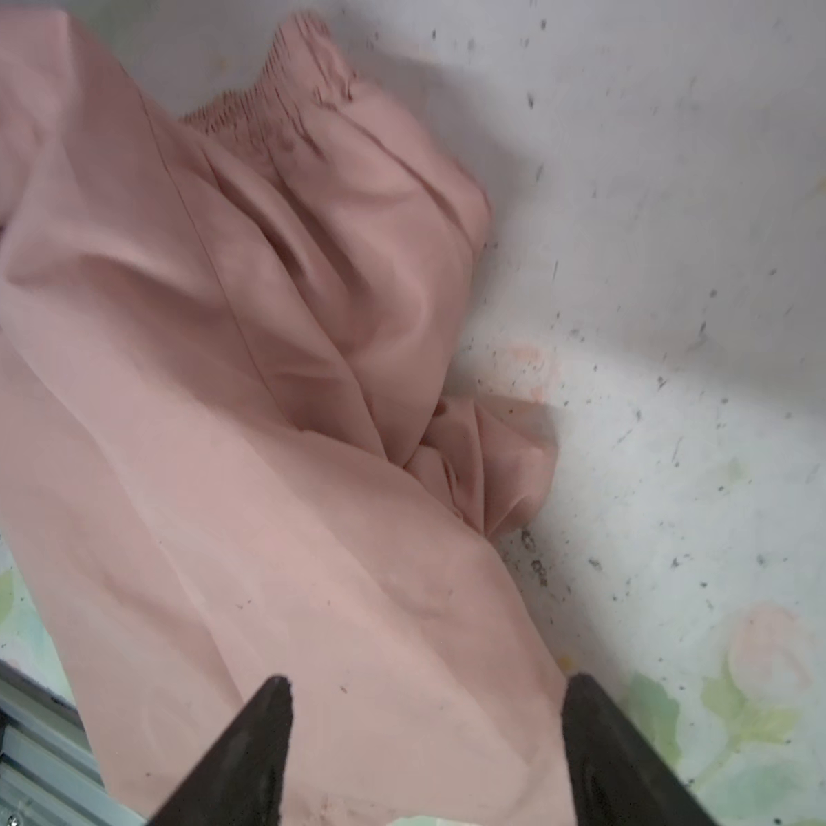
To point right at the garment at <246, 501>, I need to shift 57 mm left and 4 mm up.
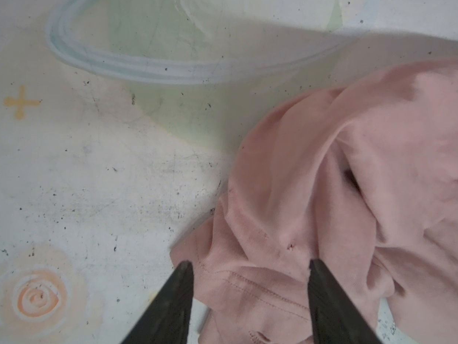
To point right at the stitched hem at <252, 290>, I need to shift 1 mm right and 87 mm down.
